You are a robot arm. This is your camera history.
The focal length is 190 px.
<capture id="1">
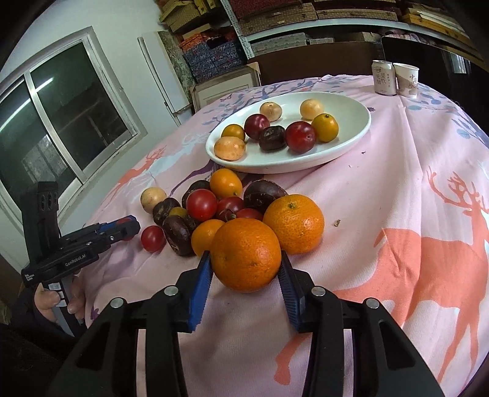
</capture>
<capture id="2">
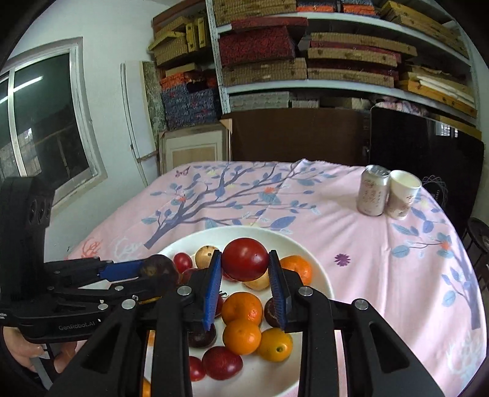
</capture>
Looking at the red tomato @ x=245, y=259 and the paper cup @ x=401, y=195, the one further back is the paper cup.
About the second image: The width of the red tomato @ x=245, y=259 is 1 inch.
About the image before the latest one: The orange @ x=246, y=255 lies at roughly 4 inches from the camera.
